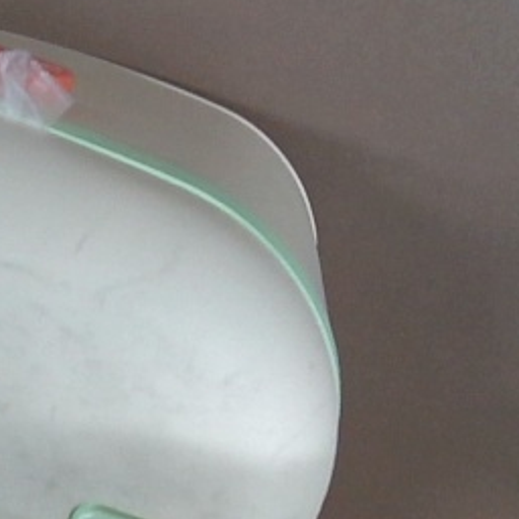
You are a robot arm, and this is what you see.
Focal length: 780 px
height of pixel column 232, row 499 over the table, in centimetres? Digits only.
18.2
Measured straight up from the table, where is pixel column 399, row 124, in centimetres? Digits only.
0.0
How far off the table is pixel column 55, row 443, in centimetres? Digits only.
18.7
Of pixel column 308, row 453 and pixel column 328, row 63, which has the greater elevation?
pixel column 308, row 453
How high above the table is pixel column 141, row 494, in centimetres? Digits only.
18.6
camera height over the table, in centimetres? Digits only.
31.4
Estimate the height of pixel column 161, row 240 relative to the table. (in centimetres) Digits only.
17.5
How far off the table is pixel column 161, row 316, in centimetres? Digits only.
18.1
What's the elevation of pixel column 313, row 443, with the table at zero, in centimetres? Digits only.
17.3
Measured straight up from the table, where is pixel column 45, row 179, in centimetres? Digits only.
17.4
